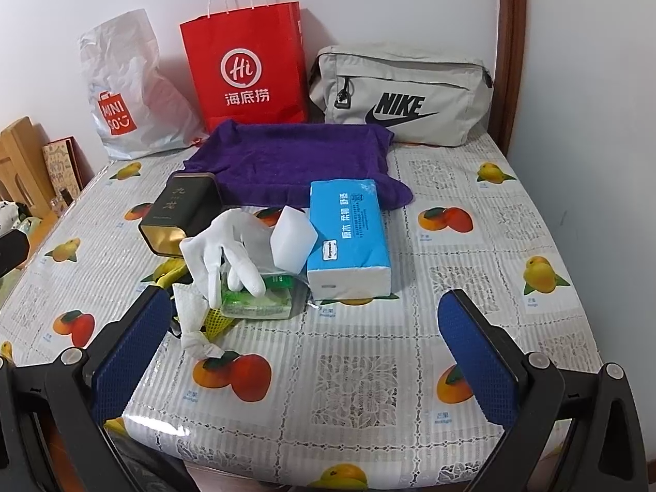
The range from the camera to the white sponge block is thirty-three centimetres.
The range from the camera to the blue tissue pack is thirty-one centimetres.
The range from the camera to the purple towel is fifty-seven centimetres.
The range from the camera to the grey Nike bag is fifty-five centimetres.
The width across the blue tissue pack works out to seven centimetres.
